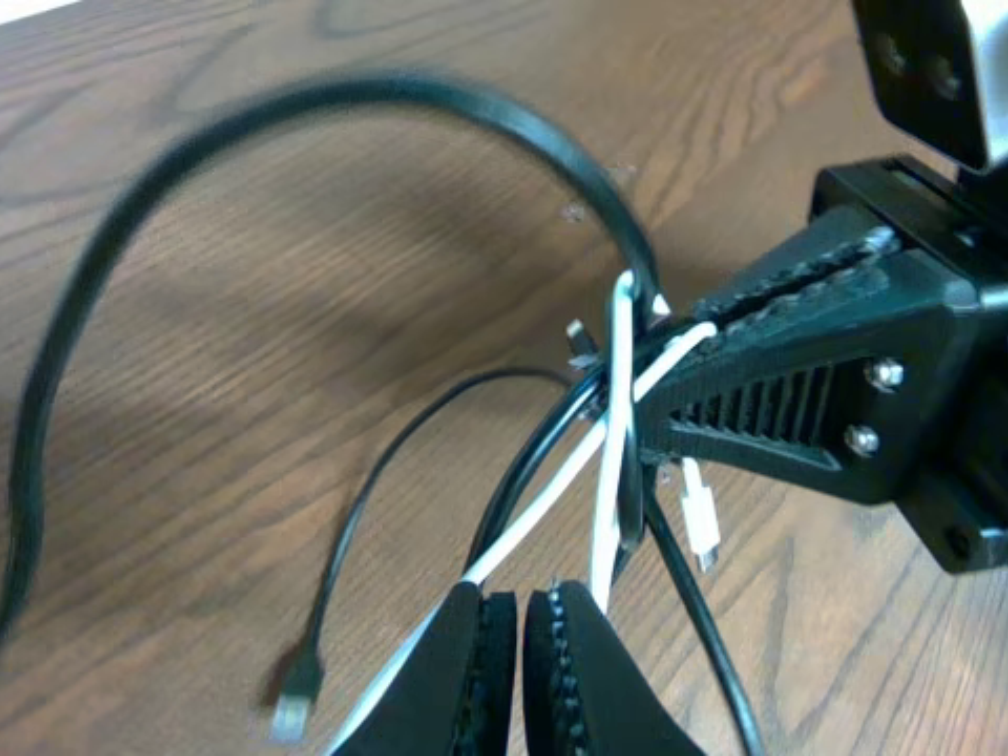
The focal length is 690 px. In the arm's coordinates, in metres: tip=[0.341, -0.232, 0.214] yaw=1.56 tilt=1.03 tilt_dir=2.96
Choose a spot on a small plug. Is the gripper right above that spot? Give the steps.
Small plug: pixel (299, 689)
Where the gripper would land: (514, 620)
Gap right in the picture ≈ -0.030 m
Gap up in the picture ≈ 0.014 m (measured in the arm's xy plane; from this camera angle, the point appears below the landing spot)
Picture right, in the arm's axes = (cos(yaw), sin(yaw)) = (cos(1.56), sin(1.56)) = (0.011, 1.000)
Picture up, in the arm's axes = (-sin(yaw), cos(yaw)) = (-1.000, 0.011)
Move = gap right · picture right + gap up · picture up = -0.030 · (0.011, 1.000) + 0.014 · (-1.000, 0.011) = (-0.014, -0.030) m
Goal = tip + move = (0.341, -0.232) + (-0.014, -0.030) = (0.327, -0.262) m
Distance to move = √((-0.014)² + (-0.030)²) = 0.033 m
Lined up (within 0.02 m)? 0.033 ≥ 0.02, so no
